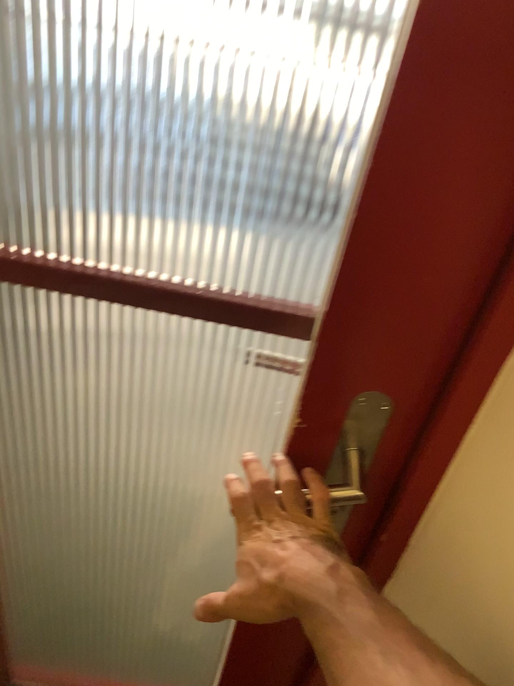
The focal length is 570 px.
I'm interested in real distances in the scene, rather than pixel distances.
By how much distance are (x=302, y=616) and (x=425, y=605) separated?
17 cm

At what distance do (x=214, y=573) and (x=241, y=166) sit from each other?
0.84m

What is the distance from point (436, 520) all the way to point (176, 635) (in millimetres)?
1065

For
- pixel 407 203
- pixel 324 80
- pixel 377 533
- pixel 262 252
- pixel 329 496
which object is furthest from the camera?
pixel 262 252

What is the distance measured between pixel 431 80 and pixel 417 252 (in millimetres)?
122

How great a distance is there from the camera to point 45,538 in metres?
1.55

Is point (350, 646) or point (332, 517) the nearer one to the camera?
point (350, 646)

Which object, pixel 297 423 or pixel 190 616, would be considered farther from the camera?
pixel 190 616

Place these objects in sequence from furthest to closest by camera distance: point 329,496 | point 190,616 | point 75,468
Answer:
point 75,468, point 190,616, point 329,496

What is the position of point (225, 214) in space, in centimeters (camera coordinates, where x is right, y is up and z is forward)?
(-7, 28, 125)

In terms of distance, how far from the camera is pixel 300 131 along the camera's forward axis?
3.37 feet

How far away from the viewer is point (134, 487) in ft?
5.67

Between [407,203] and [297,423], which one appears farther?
[297,423]

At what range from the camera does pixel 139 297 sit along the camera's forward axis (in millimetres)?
564

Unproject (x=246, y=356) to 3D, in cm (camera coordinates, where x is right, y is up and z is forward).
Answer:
(-3, -4, 137)

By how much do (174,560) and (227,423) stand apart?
587 mm

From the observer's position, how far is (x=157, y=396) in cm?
206

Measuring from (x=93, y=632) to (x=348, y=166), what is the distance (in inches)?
47.4

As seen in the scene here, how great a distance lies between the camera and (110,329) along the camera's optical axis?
2340mm

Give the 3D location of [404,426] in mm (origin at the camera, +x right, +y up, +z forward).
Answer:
(140, -81, 548)

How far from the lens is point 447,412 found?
0.49 meters

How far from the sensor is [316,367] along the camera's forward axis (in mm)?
519

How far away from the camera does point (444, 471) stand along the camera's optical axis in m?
0.52
